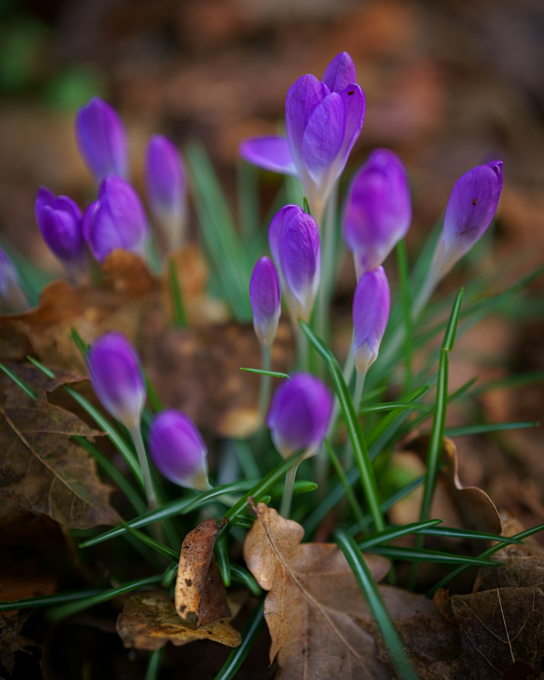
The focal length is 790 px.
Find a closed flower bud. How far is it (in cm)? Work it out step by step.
Pixel: (376, 210)
Edges: (358, 277), (388, 150)
Size in pixels = sqrt((388 - 358)**2 + (277 - 150)**2) = 130 px
True size ~ 4.2 cm
Depth = focal length * true size / size in pixels = 790 * 4.2 / 130 = 25.5 cm
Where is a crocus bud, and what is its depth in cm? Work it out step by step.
Pixel: (315, 131)
Edges: (295, 173), (350, 56)
Size in pixels = sqrt((350 - 295)**2 + (173 - 56)**2) = 129 px
True size ~ 4.2 cm
Depth = focal length * true size / size in pixels = 790 * 4.2 / 129 = 25.7 cm
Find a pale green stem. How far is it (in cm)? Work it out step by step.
Pixel: (144, 465)
Edges: (135, 426), (154, 509)
Size in pixels = sqrt((154 - 135)**2 + (509 - 426)**2) = 85 px
True size ~ 2.9 cm
Depth = focal length * true size / size in pixels = 790 * 2.9 / 85 = 27.0 cm
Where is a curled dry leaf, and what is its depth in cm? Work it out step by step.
Pixel: (168, 625)
Edges: (117, 620), (239, 632)
Size in pixels = sqrt((239 - 117)**2 + (632 - 620)**2) = 123 px
True size ~ 3.9 cm
Depth = focal length * true size / size in pixels = 790 * 3.9 / 123 = 25.0 cm
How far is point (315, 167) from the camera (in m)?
0.264
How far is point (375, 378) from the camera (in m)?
0.332
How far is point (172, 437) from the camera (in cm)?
24.5
